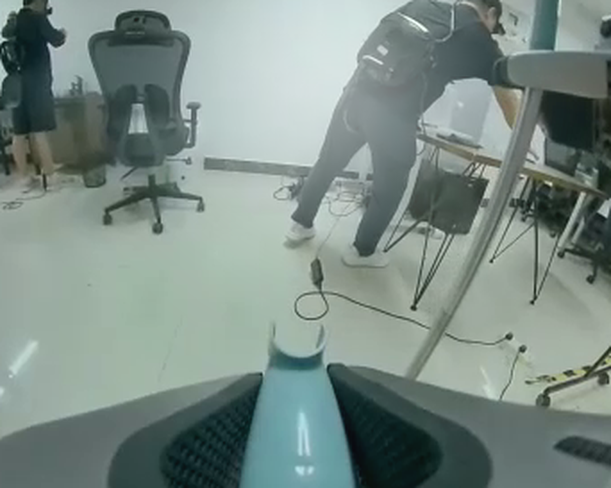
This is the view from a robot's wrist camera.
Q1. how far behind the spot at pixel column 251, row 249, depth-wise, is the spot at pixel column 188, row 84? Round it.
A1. 70 cm

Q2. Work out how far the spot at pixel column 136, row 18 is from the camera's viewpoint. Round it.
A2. 92 cm

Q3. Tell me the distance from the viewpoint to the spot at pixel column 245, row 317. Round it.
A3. 103 cm

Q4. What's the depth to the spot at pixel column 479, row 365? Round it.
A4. 95 cm

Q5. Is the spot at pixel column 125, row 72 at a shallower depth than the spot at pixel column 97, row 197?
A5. yes

